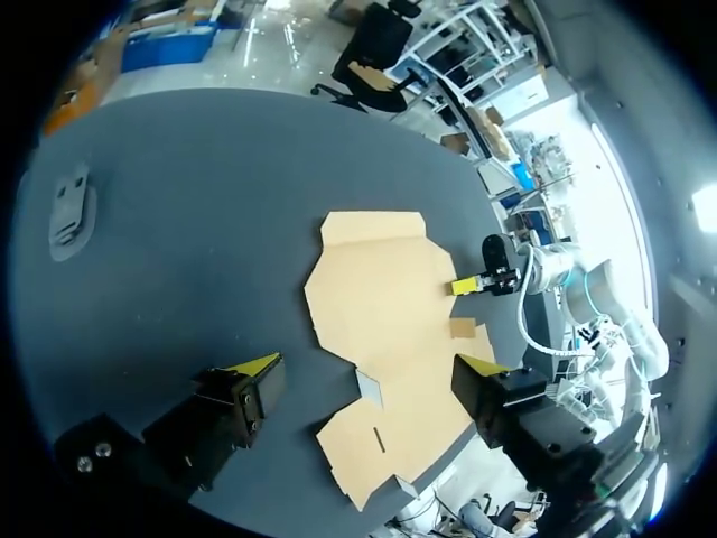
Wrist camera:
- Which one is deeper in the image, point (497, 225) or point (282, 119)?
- point (497, 225)
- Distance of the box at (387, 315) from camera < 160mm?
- nope
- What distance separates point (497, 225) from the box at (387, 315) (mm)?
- 611mm
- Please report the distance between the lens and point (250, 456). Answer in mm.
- 158mm
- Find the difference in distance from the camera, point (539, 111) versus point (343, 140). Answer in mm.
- 2170mm
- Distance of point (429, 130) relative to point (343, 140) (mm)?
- 2707mm
